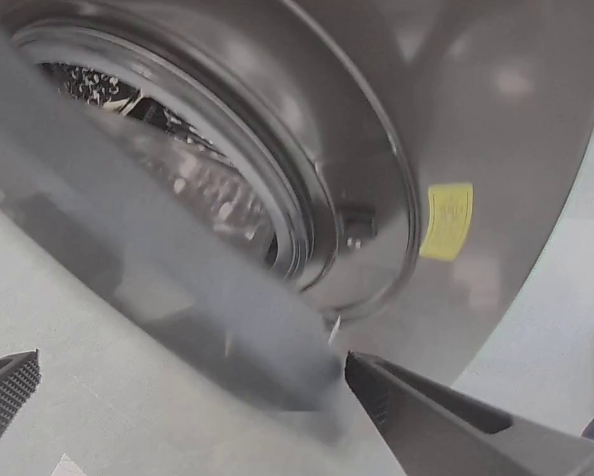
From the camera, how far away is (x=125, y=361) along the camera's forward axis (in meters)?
0.674

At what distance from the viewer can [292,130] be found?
14.1 centimetres

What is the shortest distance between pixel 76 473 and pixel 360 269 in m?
0.739

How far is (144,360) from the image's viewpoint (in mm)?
670

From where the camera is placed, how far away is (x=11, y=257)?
3.340ft

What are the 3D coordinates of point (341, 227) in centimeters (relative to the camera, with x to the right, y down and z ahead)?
(2.5, -0.6, 18.8)

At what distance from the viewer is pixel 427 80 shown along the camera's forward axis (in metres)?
0.100

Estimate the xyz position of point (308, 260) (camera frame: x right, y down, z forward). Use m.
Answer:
(0.008, 0.015, 0.233)

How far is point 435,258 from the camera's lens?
0.583 feet

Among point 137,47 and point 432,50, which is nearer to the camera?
point 432,50

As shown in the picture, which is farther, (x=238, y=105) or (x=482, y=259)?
(x=482, y=259)

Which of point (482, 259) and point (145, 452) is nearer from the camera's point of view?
point (482, 259)

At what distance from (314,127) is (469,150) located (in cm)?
6.0

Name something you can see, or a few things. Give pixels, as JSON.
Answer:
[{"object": "drum", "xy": [171, 135]}]

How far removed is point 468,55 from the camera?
89 mm

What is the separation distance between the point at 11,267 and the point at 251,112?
1375mm

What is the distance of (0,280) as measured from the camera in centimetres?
94.4

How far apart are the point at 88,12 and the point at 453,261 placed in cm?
21.8
